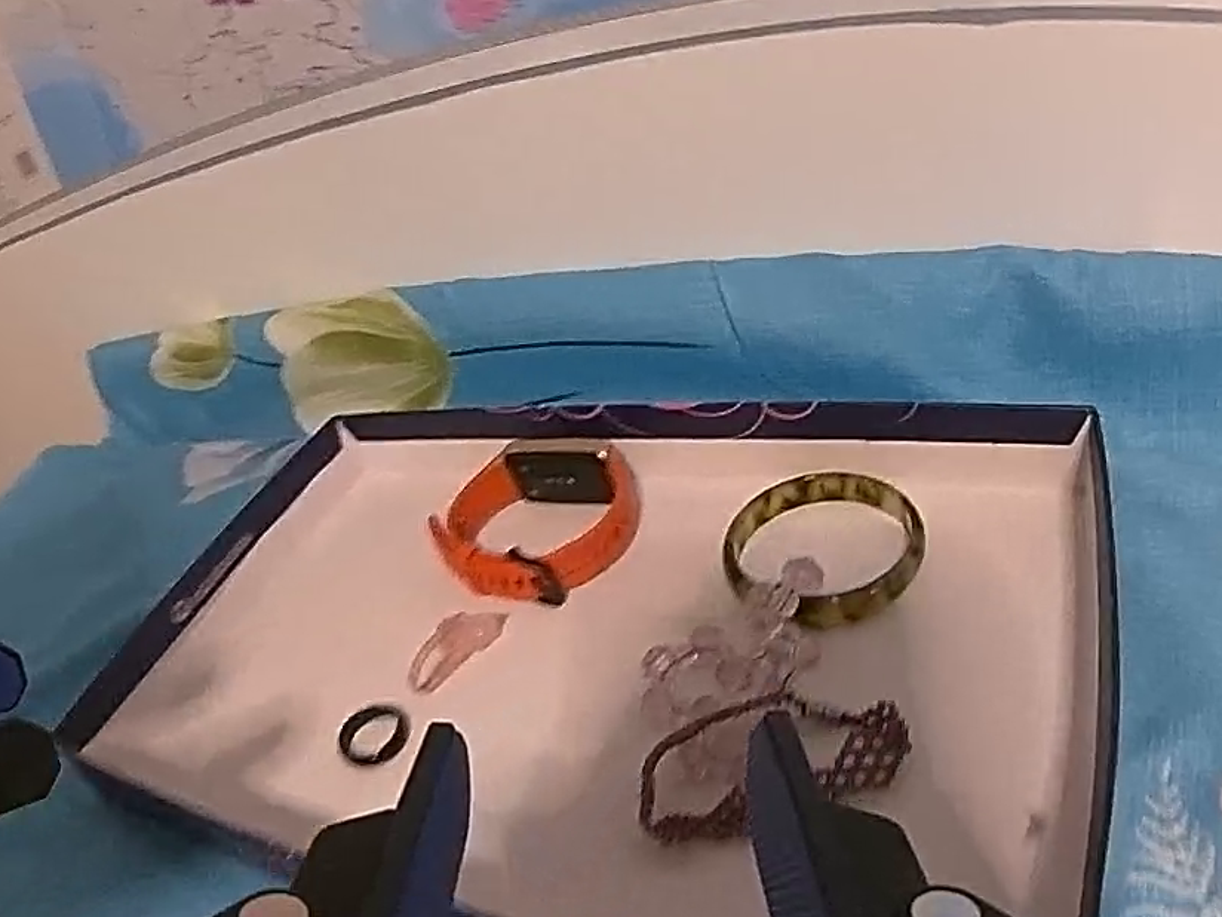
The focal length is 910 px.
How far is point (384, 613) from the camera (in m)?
0.309
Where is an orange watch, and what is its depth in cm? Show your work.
Position in the image: (536, 469)
Endpoints: (463, 582), (620, 456)
Size in the image = sqrt((620 - 463)**2 + (582 - 456)**2) = 201 px
Physical size ~ 6.8 cm
Depth = focal length * physical size / size in the image = 910 * 6.8 / 201 = 30.8 cm
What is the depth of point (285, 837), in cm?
24.2
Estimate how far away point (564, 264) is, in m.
0.402
